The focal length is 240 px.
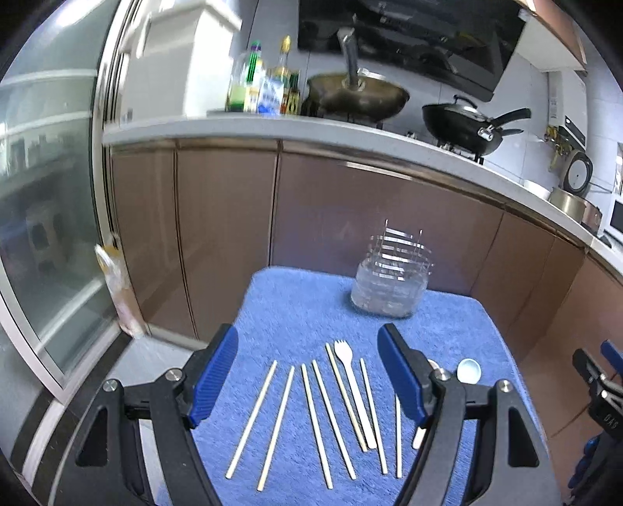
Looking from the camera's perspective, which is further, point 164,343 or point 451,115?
point 164,343

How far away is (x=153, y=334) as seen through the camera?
803 mm

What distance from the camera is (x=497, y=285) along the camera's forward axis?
544 mm

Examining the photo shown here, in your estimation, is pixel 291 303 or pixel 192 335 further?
pixel 192 335

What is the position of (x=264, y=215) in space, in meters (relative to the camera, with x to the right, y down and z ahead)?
(-0.098, -0.104, 0.523)

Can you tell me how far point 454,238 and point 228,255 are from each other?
0.562 m

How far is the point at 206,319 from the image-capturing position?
0.705m

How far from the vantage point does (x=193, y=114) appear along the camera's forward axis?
439 millimetres

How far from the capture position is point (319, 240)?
540mm

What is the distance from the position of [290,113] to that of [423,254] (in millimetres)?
714

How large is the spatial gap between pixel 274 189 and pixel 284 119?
0.496 feet

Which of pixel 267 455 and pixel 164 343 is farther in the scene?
pixel 164 343

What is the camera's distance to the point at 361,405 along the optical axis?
0.282 m

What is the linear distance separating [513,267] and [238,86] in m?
0.965

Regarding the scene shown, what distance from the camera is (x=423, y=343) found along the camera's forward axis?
39.8 cm

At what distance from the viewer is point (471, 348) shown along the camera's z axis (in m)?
0.384

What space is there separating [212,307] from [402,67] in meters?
1.177

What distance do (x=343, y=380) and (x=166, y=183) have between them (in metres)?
0.579

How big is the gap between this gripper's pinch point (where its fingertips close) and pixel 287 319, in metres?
0.303

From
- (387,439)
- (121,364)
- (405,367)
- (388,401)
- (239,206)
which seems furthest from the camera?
(121,364)

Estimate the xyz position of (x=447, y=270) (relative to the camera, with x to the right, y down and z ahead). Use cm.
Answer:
(35.7, 2.2, 53.9)

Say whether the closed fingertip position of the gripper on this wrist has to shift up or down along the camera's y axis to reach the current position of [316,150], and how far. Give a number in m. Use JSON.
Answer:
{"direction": "up", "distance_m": 0.257}

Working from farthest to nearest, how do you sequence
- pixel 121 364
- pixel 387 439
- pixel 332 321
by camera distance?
pixel 121 364 > pixel 332 321 > pixel 387 439

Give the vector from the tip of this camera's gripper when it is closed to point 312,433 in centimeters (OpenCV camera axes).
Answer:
(0.6, 17.9, 11.2)

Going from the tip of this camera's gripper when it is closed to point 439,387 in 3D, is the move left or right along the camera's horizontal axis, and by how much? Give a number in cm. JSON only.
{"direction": "right", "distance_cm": 4.6}

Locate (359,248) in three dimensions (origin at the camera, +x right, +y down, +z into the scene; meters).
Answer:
(0.117, -0.031, 0.538)

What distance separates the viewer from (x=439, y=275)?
0.549 m
